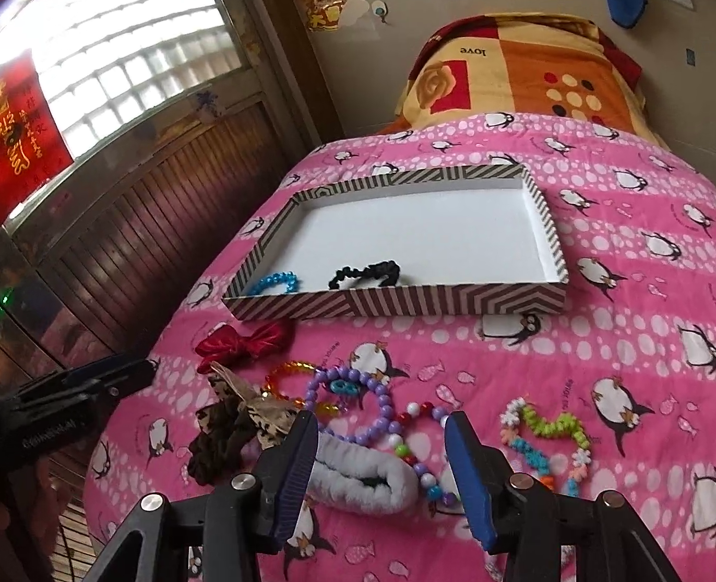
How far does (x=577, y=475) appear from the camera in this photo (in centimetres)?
13.4

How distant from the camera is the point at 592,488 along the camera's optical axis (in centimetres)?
12.9

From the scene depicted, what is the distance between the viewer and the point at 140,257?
472 mm

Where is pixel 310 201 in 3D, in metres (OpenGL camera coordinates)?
(-0.073, 0.138, -0.477)

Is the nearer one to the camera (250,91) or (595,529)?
(595,529)

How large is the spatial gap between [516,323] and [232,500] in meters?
0.238

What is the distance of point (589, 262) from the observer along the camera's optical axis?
258mm

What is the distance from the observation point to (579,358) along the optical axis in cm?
19.6

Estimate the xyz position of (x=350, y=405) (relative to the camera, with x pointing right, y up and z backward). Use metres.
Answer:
(-0.006, -0.086, -0.231)

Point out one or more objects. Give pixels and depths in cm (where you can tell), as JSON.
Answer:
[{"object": "purple bead bracelet", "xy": [373, 401]}, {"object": "fluffy grey band", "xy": [363, 477]}, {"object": "leopard scrunchie", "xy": [248, 417], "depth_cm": 22.3}, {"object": "orange bead bracelet", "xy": [290, 378]}]

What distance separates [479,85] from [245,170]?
53.3 cm

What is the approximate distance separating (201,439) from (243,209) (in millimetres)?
577

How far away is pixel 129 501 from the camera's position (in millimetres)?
212

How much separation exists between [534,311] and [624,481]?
0.495ft

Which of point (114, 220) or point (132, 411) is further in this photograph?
point (114, 220)

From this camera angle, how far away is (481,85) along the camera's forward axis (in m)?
0.513

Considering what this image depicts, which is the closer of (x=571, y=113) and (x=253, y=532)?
(x=253, y=532)

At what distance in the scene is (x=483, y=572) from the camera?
118mm
